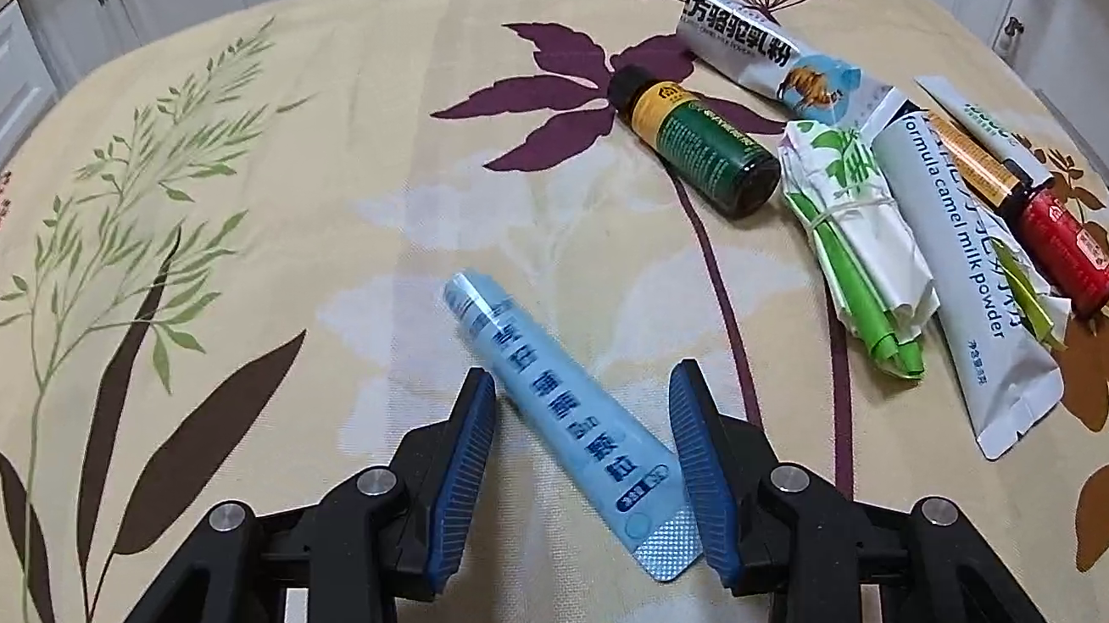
Operator: I'd like to know which is nearer the camera: the blue tube or the floral cloth at (190, 305). Answer in a sentence.
Robot: Comparing the blue tube with the floral cloth at (190, 305), the nearer to the camera is the blue tube.
Operator: The blue tube width? In centimeters, please. Answer in a sentence.
Robot: The width of the blue tube is 1.8 cm.
Operator: The floral cloth at (190, 305) to the blue tube at (623, 470), how far? In centimeters, please. Answer in a sentence.
Robot: The floral cloth at (190, 305) and the blue tube at (623, 470) sit about 15.0 cm from each other.
